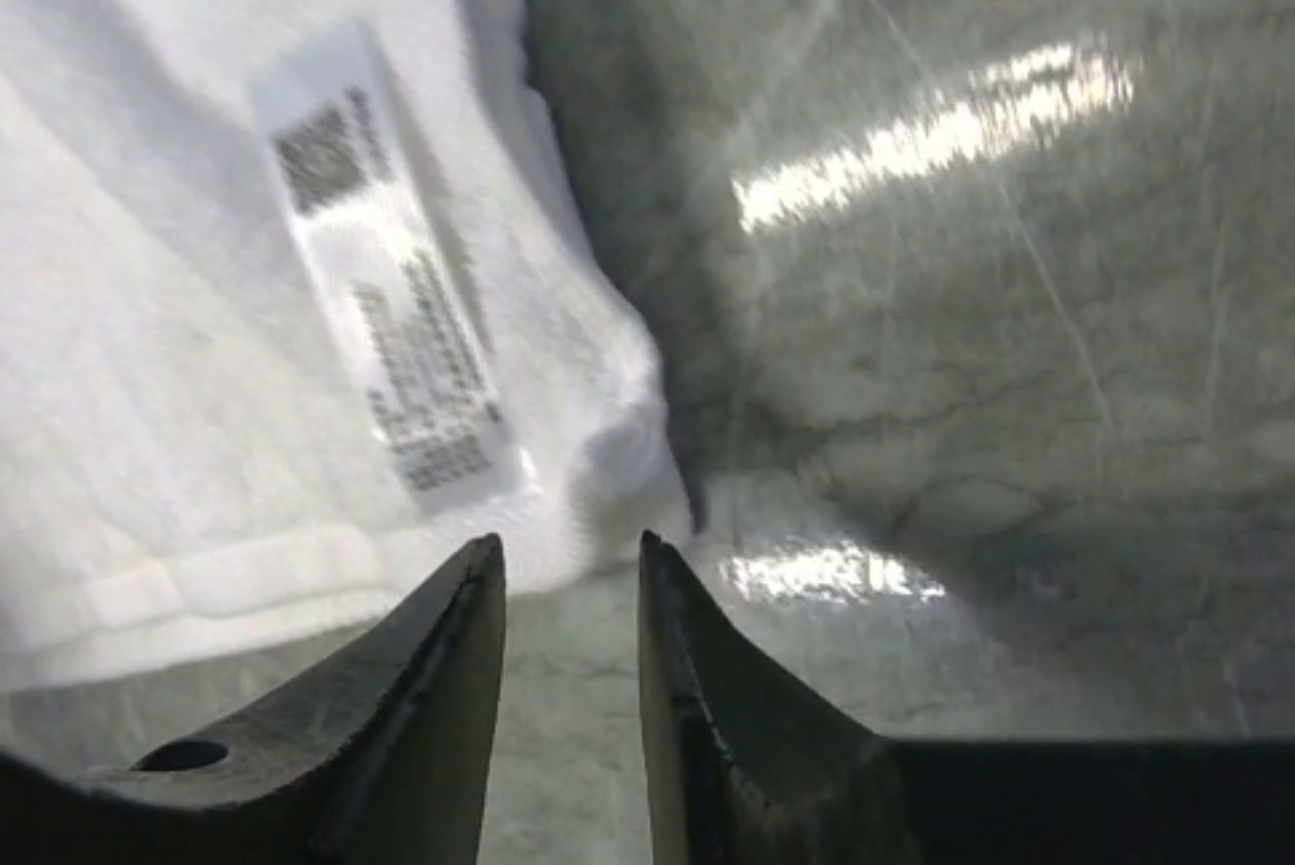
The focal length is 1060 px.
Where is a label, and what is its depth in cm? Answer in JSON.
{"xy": [359, 223], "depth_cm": 18.1}
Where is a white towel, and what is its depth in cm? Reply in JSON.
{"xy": [33, 4], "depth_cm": 22.4}
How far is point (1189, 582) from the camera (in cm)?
12.8
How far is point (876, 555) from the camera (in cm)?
15.5
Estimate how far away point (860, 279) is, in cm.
14.7
